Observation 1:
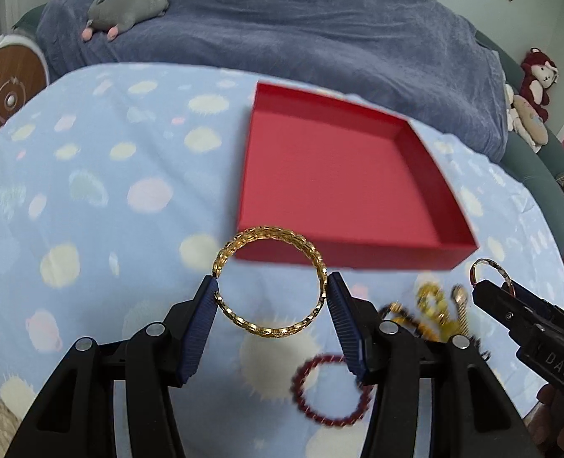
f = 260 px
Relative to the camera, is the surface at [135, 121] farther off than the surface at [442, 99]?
no

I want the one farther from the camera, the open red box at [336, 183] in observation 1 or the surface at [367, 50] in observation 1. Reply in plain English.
Farther: the surface at [367, 50] in observation 1

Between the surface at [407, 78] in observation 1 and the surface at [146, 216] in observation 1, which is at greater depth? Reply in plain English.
It's the surface at [407, 78] in observation 1.

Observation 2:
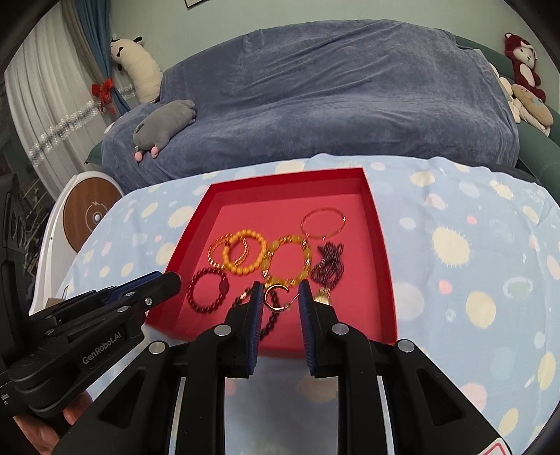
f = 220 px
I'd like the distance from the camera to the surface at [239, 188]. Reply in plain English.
34.2 centimetres, roughly.

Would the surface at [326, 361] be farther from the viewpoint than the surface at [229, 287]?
no

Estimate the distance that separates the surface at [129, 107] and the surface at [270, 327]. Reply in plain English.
~194.5 centimetres

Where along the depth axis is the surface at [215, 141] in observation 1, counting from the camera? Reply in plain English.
Its depth is about 28.8 centimetres.

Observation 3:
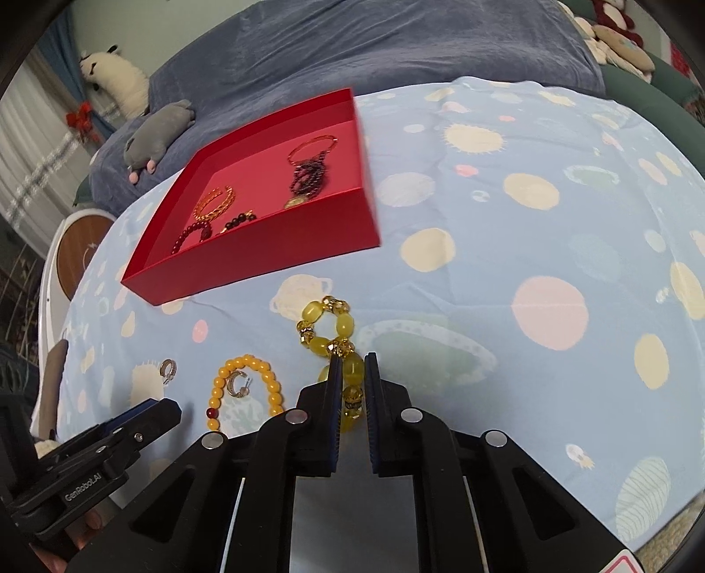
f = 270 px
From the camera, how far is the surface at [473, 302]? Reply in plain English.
14.0 centimetres.

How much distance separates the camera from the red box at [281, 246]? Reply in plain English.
Somewhere near 17.4 centimetres.

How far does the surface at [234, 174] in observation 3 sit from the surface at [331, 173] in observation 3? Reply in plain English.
About 16.9 centimetres apart.

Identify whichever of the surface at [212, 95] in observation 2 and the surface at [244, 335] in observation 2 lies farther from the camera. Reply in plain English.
The more distant is the surface at [212, 95] in observation 2.

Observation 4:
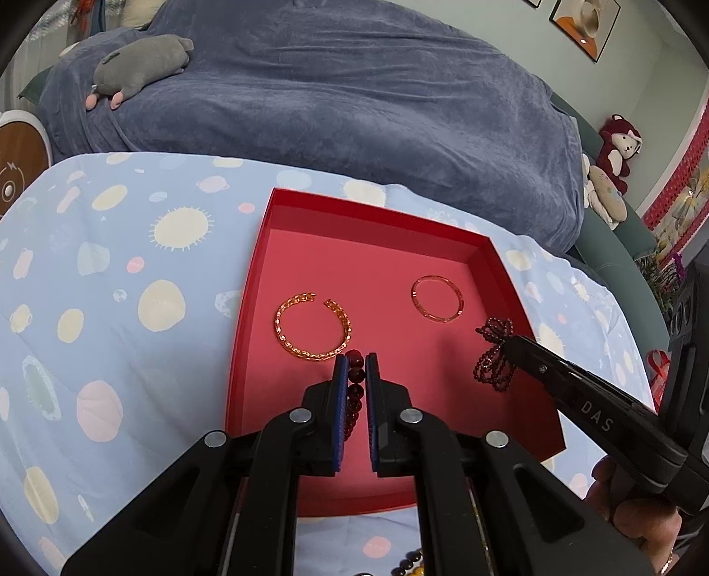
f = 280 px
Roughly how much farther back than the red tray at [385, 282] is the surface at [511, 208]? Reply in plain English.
58.6 centimetres, approximately.

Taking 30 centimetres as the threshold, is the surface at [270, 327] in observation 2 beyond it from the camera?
no

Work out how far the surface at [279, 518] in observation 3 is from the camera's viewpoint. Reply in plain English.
Its depth is about 4.2 centimetres.

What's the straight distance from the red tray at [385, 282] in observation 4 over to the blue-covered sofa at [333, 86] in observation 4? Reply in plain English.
About 91.3 centimetres, straight-line.

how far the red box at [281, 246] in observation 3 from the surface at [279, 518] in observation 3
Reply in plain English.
Estimated: 15.8 centimetres.

